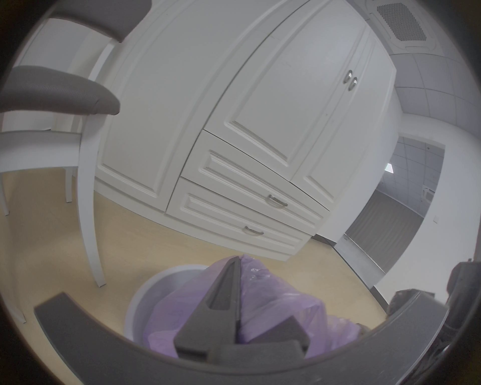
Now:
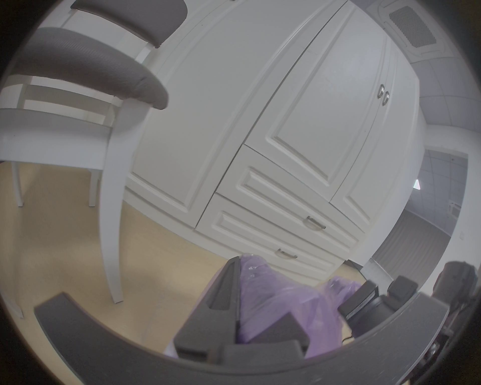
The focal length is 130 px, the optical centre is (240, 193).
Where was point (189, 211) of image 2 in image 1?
[158, 196]
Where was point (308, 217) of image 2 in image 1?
[270, 196]
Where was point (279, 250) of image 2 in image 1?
[246, 228]
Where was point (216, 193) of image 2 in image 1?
[180, 177]
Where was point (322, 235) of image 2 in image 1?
[285, 212]
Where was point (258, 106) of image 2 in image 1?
[217, 93]
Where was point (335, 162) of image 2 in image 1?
[294, 144]
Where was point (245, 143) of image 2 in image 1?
[204, 129]
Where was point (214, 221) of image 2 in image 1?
[181, 203]
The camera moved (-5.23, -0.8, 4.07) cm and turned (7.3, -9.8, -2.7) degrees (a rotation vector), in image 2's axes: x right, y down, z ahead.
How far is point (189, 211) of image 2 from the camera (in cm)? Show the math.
Same point in image 1: (158, 196)
Lens distortion: too large to triangulate
Depth ~ 46.1 cm
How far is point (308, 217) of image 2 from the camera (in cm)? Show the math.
Same point in image 1: (270, 196)
Lens distortion: too large to triangulate
Depth ~ 45.9 cm
